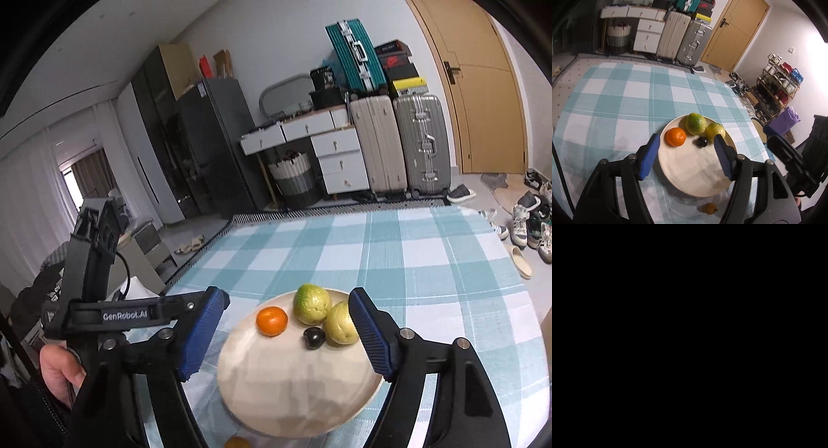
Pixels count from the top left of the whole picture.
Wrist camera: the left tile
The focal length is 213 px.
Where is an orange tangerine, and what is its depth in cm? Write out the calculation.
Pixel: (272, 320)
Opposite edges: (255, 321), (288, 321)
Apparent span = 288 - 255 = 33 px
Physical span ≈ 4.3 cm
Distance = focal length × physical span / apparent span = 213 × 4.3 / 33 = 27.8 cm
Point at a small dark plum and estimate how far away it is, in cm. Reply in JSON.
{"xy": [314, 338], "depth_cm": 22.8}
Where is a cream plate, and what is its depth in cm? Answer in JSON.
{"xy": [293, 386], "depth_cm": 19.6}
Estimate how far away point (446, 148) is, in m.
1.053
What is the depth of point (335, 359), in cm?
21.1
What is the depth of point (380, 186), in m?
1.489
